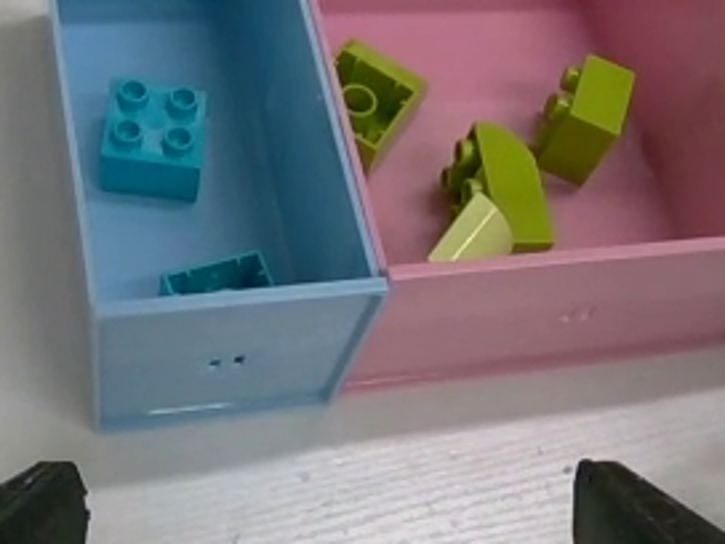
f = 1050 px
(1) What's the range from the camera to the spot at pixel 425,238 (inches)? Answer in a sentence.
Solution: Measured from the camera, the spot at pixel 425,238 is 14.3 in away.
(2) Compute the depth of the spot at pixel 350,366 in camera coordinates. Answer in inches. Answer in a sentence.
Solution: The spot at pixel 350,366 appears at a camera distance of 12.0 in.
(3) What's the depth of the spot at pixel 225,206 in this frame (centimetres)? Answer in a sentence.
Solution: From where the picture was taken, the spot at pixel 225,206 is about 35.1 cm away.
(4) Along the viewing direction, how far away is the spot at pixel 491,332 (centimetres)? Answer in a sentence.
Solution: Relative to the camera, the spot at pixel 491,332 sits at a depth of 31.3 cm.
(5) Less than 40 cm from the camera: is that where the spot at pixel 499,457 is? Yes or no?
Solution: Yes
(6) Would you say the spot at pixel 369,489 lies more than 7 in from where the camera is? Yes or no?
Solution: Yes
